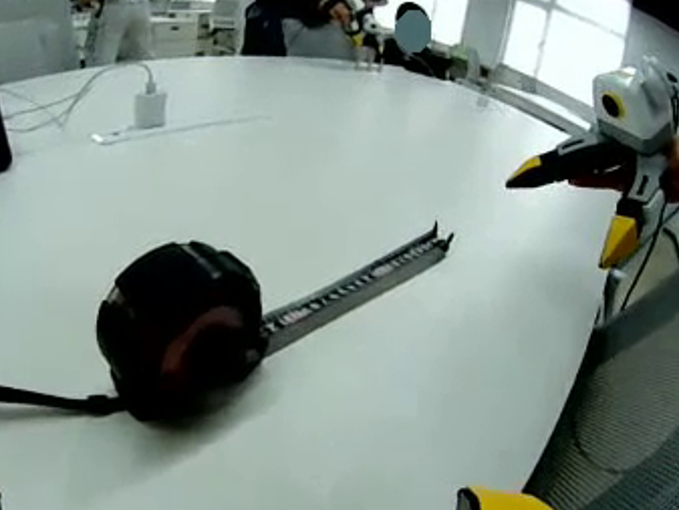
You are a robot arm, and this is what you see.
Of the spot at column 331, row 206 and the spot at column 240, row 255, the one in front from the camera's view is the spot at column 240, row 255.
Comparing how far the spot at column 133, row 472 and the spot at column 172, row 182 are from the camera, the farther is the spot at column 172, row 182.
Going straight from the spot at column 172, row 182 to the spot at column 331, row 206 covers 17.5 cm.
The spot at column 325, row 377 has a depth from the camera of 25.9 cm.
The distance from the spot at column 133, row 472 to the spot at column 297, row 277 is 20.0 cm.
